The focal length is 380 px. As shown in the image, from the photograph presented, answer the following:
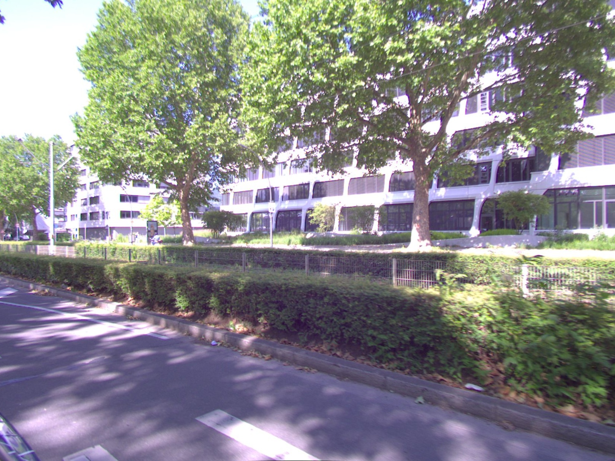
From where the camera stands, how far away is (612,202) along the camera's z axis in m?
27.4

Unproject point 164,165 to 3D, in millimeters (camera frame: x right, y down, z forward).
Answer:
(-13456, -5930, 35728)

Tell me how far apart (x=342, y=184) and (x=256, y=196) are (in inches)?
657

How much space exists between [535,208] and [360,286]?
20212 millimetres

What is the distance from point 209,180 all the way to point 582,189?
3800cm

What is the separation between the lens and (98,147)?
32.5 meters

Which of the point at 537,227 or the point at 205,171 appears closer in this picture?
the point at 537,227

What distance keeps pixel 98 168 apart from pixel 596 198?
39310 millimetres

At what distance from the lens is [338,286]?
1058 centimetres

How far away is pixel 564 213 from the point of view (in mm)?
29175

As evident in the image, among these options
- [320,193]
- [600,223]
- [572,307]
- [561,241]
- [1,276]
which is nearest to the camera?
[572,307]

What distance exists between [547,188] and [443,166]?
13.6m

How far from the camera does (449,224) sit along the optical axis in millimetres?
40500

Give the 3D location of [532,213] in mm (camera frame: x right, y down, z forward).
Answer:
(14419, -1102, 24899)

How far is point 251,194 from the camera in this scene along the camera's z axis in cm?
6086

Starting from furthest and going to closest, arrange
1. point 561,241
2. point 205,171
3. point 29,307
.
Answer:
point 205,171 > point 561,241 > point 29,307

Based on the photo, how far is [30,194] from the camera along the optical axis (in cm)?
6575

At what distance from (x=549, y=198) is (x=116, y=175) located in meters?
34.7

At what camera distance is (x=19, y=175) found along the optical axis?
2534 inches

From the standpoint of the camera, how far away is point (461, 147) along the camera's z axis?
22.8m

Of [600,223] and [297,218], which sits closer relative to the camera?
[600,223]

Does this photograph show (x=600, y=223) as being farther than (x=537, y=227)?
No

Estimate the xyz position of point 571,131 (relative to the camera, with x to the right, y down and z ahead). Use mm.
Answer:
(13623, -4983, 20129)
